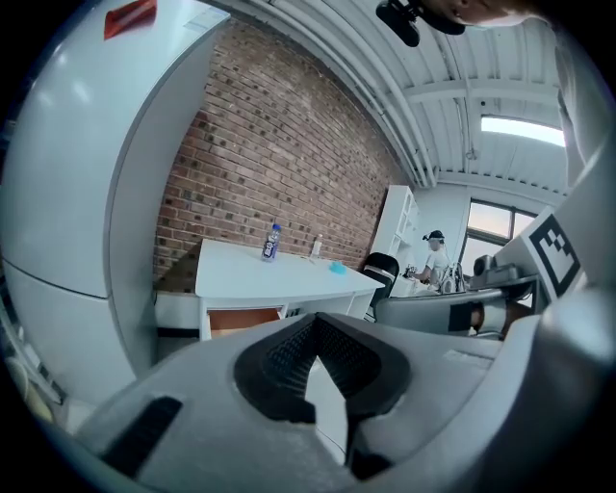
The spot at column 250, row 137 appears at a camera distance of 731 millimetres.
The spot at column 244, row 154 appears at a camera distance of 748 millimetres.
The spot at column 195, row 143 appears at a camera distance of 565 millimetres.
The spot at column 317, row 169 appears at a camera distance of 1087 millimetres.
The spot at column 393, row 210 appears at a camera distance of 1689 millimetres.
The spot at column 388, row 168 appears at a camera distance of 1756 millimetres.
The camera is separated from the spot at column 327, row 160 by 1122 millimetres.
